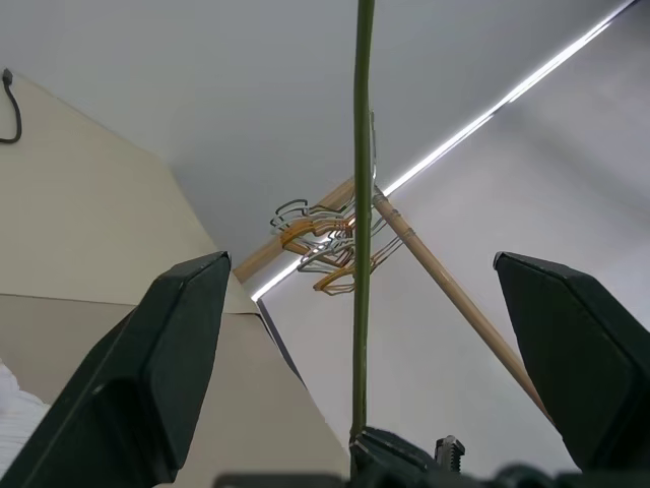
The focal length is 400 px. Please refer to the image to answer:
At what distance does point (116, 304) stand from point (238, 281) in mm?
370

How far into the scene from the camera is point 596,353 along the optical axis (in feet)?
0.222

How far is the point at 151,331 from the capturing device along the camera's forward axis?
65 millimetres

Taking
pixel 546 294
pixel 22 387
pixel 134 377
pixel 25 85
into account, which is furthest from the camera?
pixel 25 85

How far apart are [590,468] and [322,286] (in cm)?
56.0

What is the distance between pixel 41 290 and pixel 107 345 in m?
0.332

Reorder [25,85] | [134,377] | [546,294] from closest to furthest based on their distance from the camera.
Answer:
[134,377], [546,294], [25,85]

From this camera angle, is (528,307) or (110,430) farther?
(528,307)

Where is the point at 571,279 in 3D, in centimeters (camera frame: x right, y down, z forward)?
(4.9, 0.7, 7.8)

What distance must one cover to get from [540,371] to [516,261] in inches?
1.02

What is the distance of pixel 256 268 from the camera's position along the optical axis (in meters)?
0.755

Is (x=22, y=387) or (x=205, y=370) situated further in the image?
(x=22, y=387)

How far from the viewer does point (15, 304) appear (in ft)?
0.974

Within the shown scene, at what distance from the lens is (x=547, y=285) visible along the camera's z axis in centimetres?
8.2

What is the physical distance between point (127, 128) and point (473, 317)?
680 millimetres

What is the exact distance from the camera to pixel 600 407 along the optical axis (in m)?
0.067

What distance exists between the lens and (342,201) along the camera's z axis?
773mm

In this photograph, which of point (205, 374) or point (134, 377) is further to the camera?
point (205, 374)

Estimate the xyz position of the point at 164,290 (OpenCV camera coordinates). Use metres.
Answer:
(-0.030, 0.009, 0.074)

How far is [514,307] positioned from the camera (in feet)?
0.321

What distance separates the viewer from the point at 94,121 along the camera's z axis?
0.688 meters

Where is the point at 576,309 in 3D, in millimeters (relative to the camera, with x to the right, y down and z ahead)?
(46, 12, 73)

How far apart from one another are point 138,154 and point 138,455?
80.7cm
